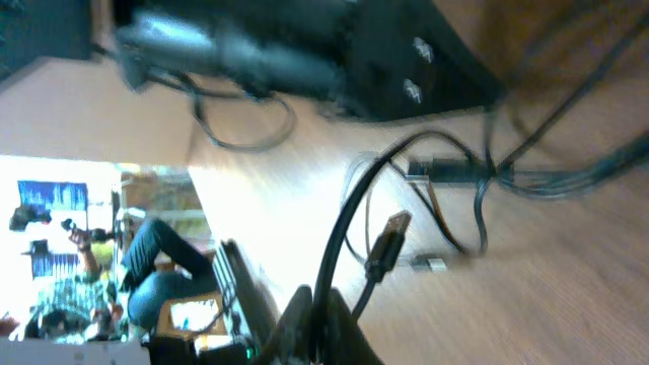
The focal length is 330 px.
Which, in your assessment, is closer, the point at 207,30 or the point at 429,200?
the point at 207,30

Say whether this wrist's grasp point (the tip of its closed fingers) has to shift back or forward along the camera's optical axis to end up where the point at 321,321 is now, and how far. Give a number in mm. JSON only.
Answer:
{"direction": "back", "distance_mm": 20}

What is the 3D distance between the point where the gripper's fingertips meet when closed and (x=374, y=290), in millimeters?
203

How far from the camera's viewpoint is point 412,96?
0.538ft

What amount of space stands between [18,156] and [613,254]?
3.155 ft

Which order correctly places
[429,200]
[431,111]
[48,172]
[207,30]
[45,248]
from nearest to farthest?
[207,30]
[431,111]
[429,200]
[45,248]
[48,172]

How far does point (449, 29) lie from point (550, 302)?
0.156m

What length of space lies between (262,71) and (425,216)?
0.158 meters

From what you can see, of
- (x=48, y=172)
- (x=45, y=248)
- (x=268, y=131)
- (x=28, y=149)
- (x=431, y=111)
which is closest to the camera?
(x=431, y=111)

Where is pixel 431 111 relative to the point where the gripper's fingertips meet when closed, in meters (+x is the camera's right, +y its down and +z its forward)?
(0.059, -0.073, 0.082)

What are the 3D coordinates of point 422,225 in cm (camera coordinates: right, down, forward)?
(7.5, 3.3, 24.6)

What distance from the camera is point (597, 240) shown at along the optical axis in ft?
0.530

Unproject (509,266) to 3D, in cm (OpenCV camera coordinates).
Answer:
(11.2, 5.1, 19.5)

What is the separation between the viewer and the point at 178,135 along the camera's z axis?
80.4 cm

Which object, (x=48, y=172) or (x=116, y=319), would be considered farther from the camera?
(x=48, y=172)

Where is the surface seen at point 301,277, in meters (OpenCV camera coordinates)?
(-0.023, 0.110, 0.377)

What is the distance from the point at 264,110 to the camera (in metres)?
0.470

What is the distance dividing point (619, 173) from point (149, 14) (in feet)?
0.750

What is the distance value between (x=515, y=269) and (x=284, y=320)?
0.173 metres

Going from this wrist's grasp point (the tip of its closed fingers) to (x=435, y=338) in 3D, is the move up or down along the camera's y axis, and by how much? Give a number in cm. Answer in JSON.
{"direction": "down", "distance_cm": 7.7}

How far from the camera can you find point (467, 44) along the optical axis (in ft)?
0.723

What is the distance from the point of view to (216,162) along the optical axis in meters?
0.635

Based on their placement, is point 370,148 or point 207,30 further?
point 370,148

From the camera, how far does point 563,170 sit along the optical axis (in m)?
0.174

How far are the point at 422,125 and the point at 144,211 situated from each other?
2.384 meters

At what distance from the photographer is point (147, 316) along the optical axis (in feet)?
5.004

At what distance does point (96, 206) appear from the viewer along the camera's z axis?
7.065 feet
